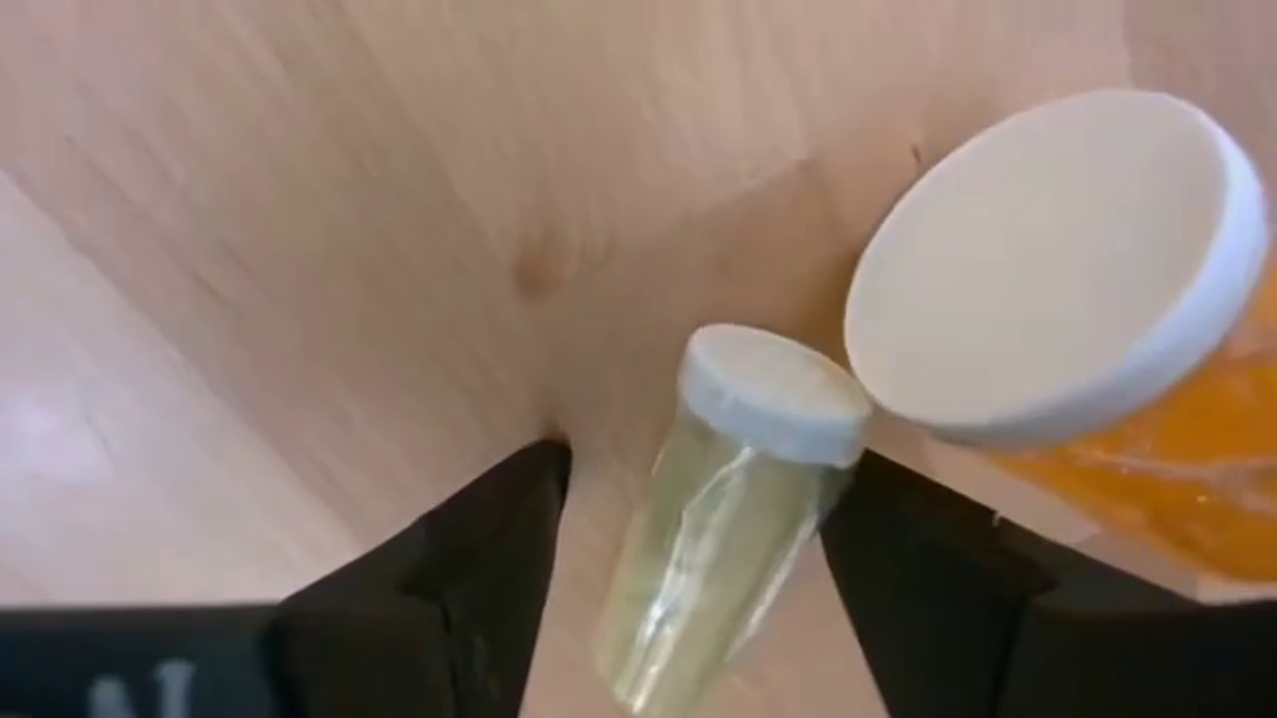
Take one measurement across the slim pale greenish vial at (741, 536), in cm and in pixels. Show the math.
Physical size ≈ 2.5 cm
Edges: (643, 505), (800, 555)
Size in the image = √((800 - 643)² + (555 - 505)²) = 165 px
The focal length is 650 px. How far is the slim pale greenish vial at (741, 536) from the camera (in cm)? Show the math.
Distance = focal length × physical size / size in the image = 650 × 2.5 / 165 = 9.8 cm
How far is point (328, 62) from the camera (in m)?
0.074
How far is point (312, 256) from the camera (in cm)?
8.2
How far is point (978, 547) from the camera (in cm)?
6.8
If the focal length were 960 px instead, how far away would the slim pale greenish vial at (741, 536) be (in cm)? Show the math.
Distance = focal length × physical size / size in the image = 960 × 2.5 / 165 = 14.5 cm
